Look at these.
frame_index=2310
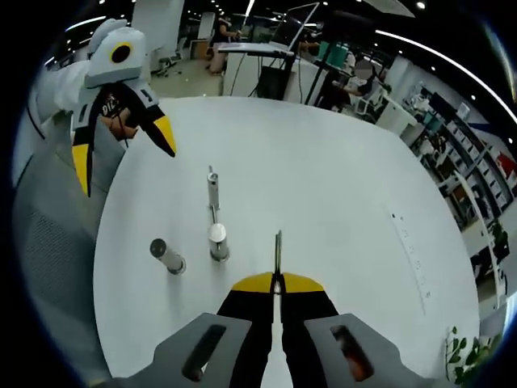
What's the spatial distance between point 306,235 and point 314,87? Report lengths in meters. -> 1.781 m
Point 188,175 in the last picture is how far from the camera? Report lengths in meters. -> 0.269 m
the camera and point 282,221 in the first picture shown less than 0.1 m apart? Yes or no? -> no
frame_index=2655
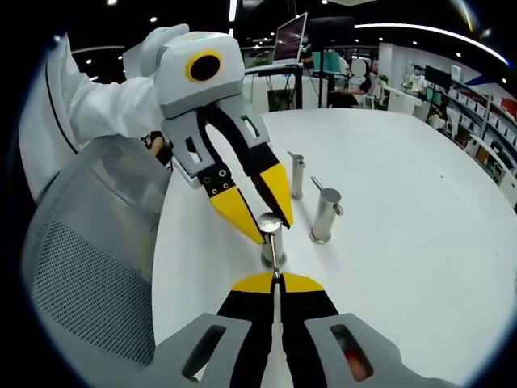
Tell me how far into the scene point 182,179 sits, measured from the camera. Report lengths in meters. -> 0.295 m
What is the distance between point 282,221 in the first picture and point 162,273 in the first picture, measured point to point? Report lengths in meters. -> 0.185 m
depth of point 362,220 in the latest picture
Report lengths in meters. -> 0.199 m
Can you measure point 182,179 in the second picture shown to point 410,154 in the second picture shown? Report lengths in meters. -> 0.539 m
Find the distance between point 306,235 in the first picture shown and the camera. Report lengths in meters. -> 0.251 m
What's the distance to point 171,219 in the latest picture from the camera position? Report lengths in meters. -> 0.226 m
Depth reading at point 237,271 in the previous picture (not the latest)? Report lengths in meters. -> 0.199 m
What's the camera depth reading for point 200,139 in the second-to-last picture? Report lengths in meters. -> 0.329 m
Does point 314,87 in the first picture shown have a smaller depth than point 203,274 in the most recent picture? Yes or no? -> no
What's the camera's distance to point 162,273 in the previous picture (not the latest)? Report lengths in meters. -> 0.172 m
